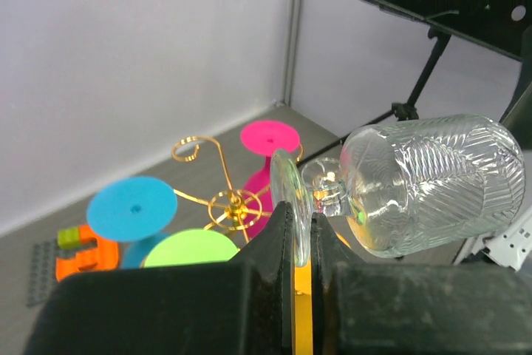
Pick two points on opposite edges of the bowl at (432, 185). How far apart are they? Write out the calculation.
True span ≈ 6.2 cm
Opposite edges: (391, 124), (407, 254)
Span in the image = √((407 - 391)² + (254 - 124)²) = 131 px
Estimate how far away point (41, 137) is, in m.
0.60
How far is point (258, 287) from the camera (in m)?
0.04
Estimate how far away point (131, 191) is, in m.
0.31
